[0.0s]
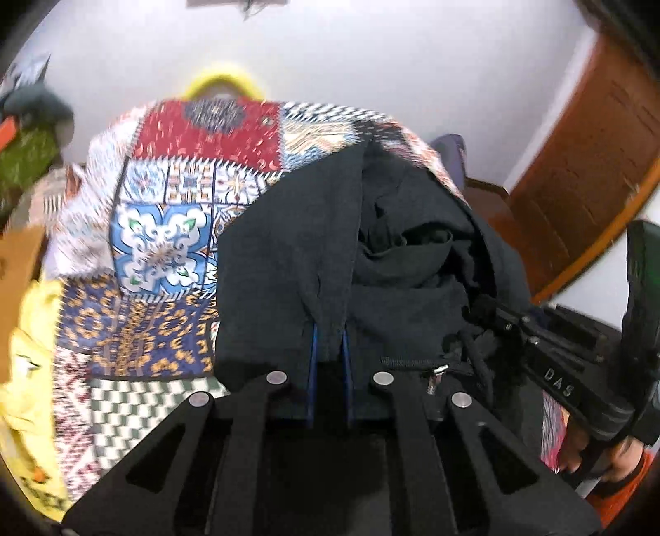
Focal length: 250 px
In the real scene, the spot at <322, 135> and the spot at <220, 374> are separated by 441 mm, point to point.
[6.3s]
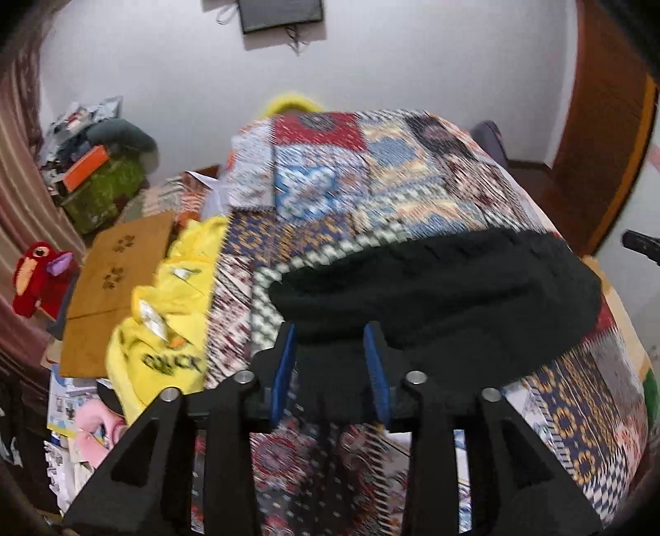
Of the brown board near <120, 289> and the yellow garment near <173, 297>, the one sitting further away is the brown board.
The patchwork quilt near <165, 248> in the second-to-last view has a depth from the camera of 257 mm.
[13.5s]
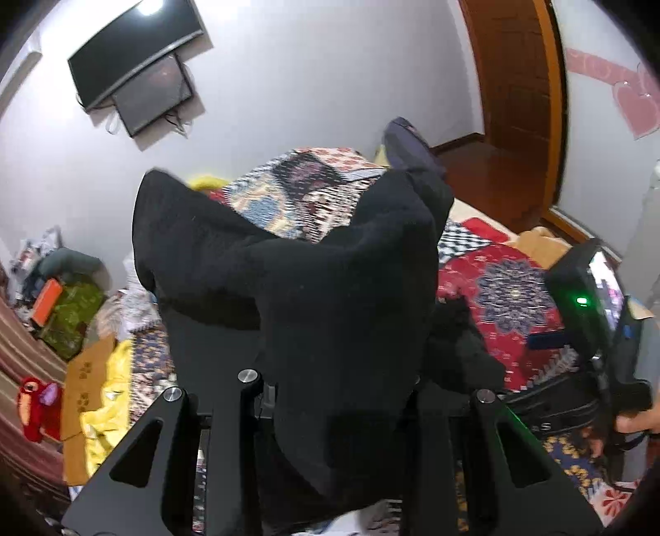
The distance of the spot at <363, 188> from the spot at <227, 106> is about 1017 mm.
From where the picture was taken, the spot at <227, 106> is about 1039 mm away.
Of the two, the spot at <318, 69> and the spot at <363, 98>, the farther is the spot at <363, 98>.
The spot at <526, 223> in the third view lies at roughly 1022 mm from the camera.
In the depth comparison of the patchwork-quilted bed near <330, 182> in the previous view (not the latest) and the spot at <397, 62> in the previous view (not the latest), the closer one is the patchwork-quilted bed near <330, 182> in the previous view (not the latest).
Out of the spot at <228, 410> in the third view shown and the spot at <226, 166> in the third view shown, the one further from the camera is the spot at <226, 166> in the third view shown.
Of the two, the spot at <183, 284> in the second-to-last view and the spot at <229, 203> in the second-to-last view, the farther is the spot at <229, 203> in the second-to-last view.
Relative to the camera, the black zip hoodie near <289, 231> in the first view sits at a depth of 154 mm.
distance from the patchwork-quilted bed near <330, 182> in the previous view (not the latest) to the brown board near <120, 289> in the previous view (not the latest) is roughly 563 mm
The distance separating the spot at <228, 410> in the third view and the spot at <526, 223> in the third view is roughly 1449 mm.
